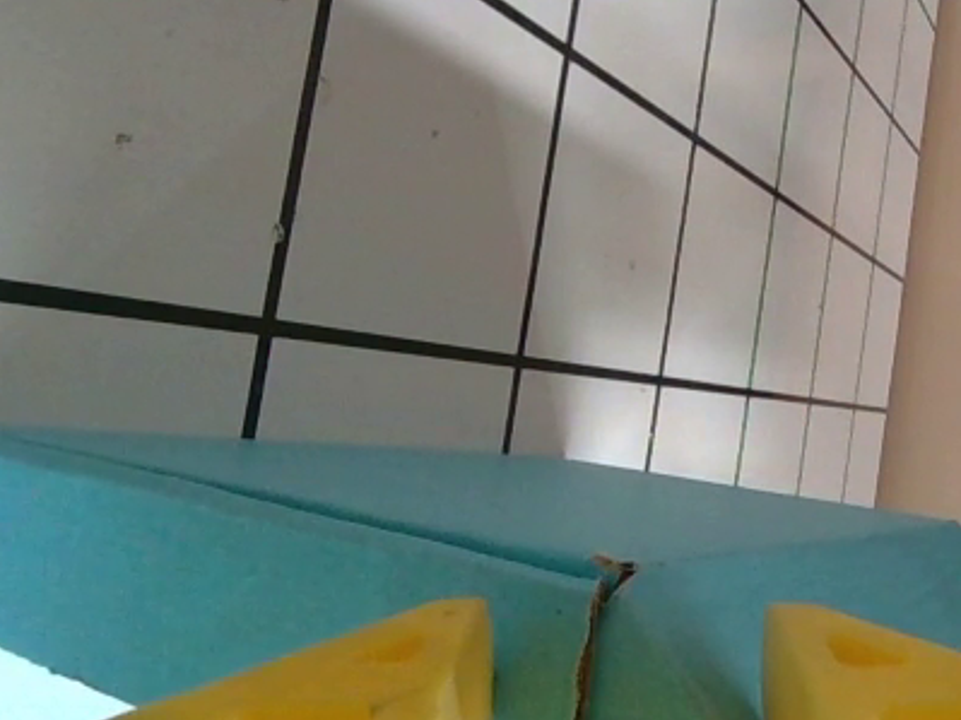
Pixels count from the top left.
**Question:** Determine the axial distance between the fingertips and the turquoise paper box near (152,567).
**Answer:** Approx. 1.1 inches

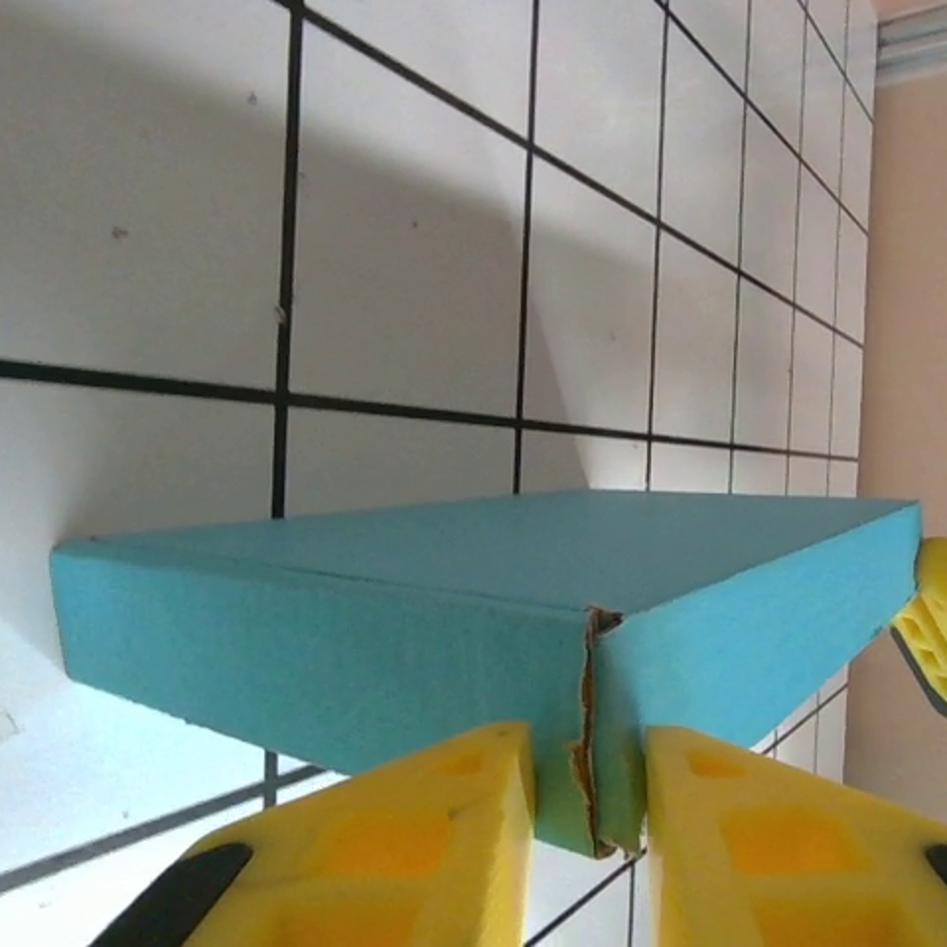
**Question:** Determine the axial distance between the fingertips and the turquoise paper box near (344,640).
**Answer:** Approx. 0.8 inches

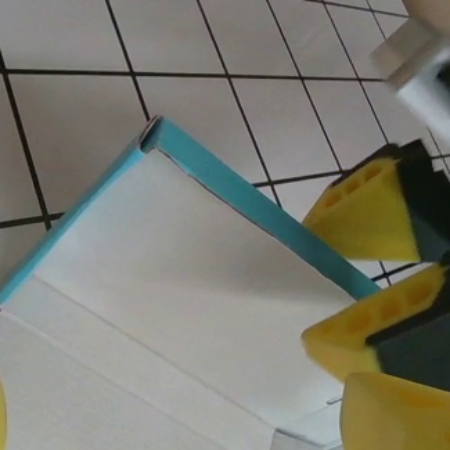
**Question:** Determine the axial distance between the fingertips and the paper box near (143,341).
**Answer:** Approx. 7.2 inches

